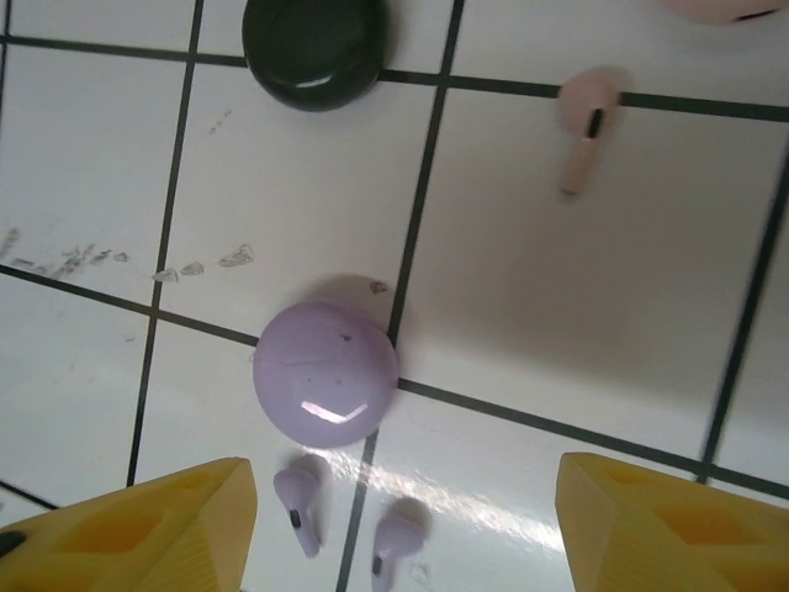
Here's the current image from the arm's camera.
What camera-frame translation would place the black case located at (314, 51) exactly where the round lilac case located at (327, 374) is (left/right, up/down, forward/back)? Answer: 4 millimetres right, 100 millimetres down, 0 millimetres forward
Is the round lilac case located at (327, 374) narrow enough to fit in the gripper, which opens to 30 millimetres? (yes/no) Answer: no
